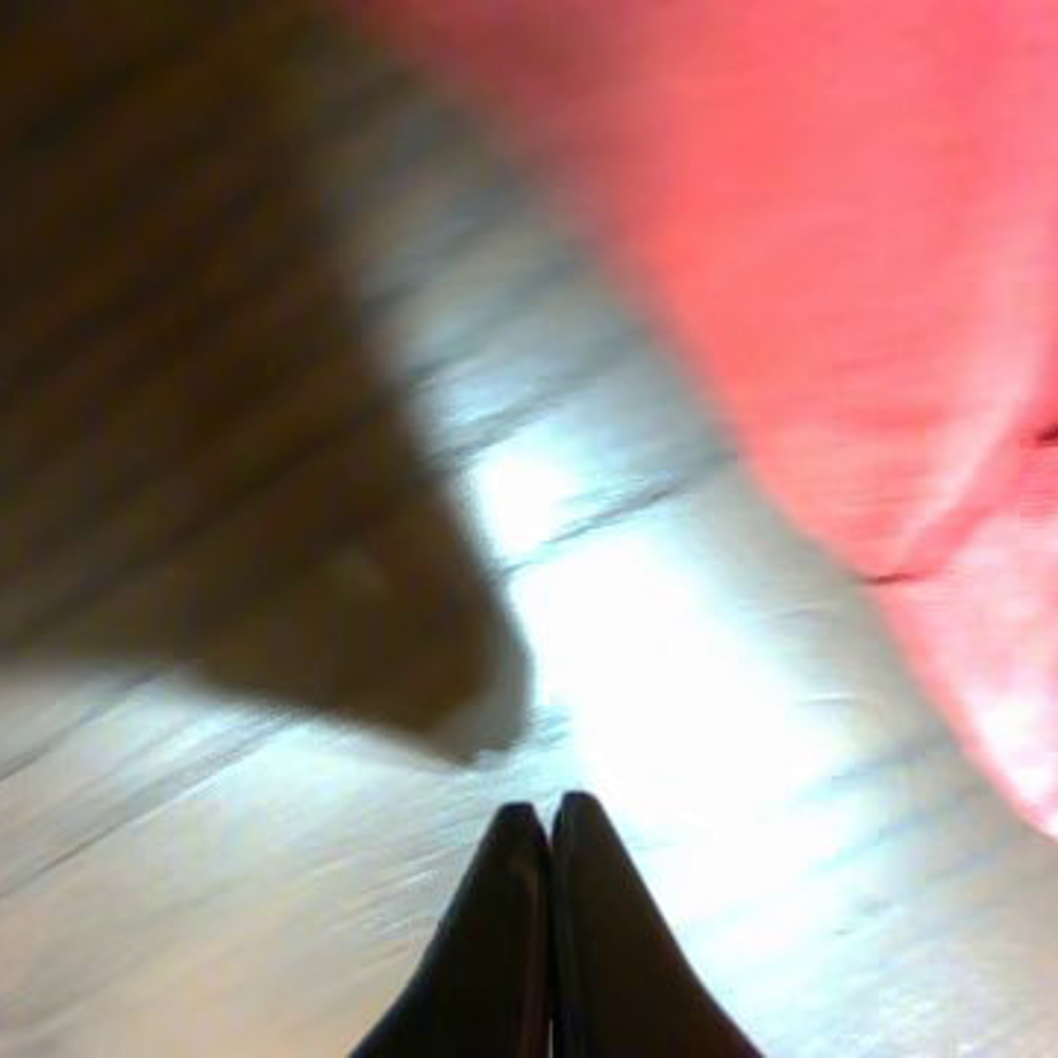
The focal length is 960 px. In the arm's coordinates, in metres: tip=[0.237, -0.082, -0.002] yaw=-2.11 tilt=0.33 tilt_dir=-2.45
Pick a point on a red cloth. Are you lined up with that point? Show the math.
Red cloth: at (1050, 248)
Spot straight below the gripper: (503, 781)
Error right in the image: about 0.038 m
Error up in the image: about 0.060 m
Image right, in the arm's axes = (cos(yaw), sin(yaw)) = (cos(-2.11), sin(-2.11)) = (-0.513, -0.858)
Image up, in the arm's axes = (-sin(yaw), cos(yaw)) = (0.858, -0.513)
Move = error right * image right + error up * image up = 0.038 * (-0.513, -0.858) + 0.060 * (0.858, -0.513) = (0.032, -0.063) m
New position = tip + move = (0.237, -0.082) + (0.032, -0.063) = (0.269, -0.145) m
Length of the move = sqrt(0.032^2 + (-0.063)^2) = 0.071 m
Lined up (within 0.02 m)? 0.071 >= 0.02, so no
